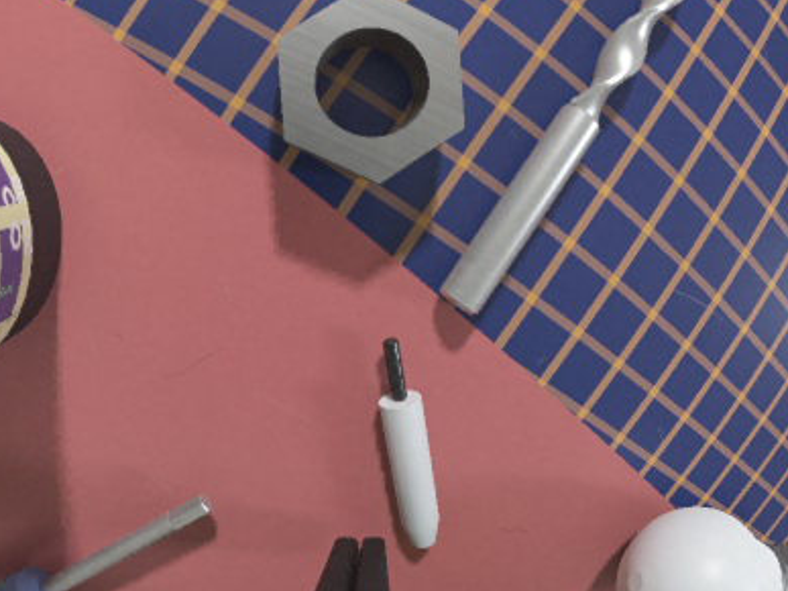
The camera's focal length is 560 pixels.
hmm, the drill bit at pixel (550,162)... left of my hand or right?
right

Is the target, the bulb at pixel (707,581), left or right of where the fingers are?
right

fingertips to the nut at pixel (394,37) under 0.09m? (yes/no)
no

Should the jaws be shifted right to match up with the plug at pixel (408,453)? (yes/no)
yes

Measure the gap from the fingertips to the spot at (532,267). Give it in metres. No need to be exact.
roughly 0.08m

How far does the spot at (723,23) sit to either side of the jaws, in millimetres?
right 93mm

